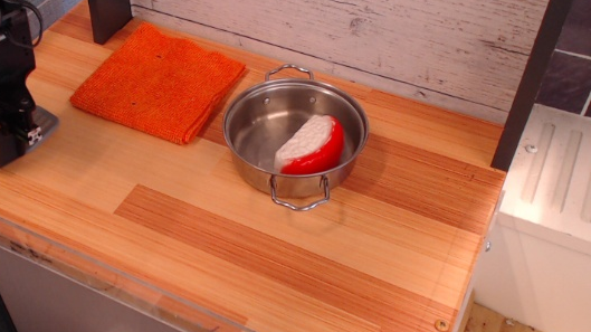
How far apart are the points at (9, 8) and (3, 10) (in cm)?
0.4
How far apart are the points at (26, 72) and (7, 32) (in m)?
0.034
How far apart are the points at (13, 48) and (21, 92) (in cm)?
2.9
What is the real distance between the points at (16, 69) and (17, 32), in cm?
2.6
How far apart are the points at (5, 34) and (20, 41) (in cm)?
1.4
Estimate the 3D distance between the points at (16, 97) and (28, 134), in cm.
2.5
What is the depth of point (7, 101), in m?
0.432
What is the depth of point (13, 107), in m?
0.426
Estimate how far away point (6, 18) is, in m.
0.428
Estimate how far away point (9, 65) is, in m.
0.445
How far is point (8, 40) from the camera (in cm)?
43.6
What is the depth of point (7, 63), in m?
0.443
